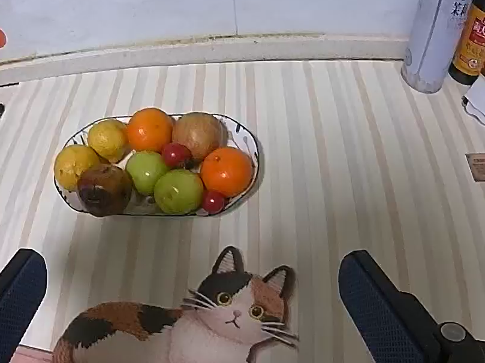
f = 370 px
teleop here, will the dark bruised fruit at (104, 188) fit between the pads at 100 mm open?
yes

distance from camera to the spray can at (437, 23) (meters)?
The camera is 0.42 m from the spray can at (437, 23).

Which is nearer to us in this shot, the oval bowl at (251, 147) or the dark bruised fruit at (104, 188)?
Going with the dark bruised fruit.

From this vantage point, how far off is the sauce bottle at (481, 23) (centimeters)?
About 42 cm.

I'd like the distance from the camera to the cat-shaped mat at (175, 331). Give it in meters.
The depth is 0.37 m.

